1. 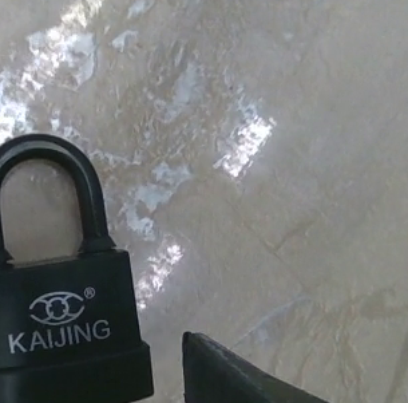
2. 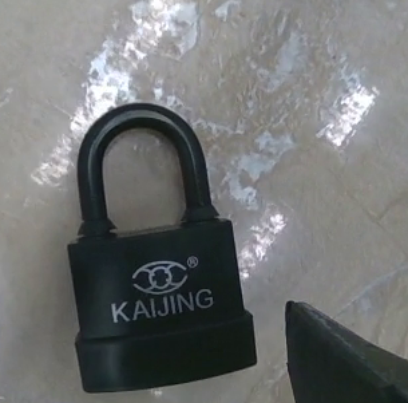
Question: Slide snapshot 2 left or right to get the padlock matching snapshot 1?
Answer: left

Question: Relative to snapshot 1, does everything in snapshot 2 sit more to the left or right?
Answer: right

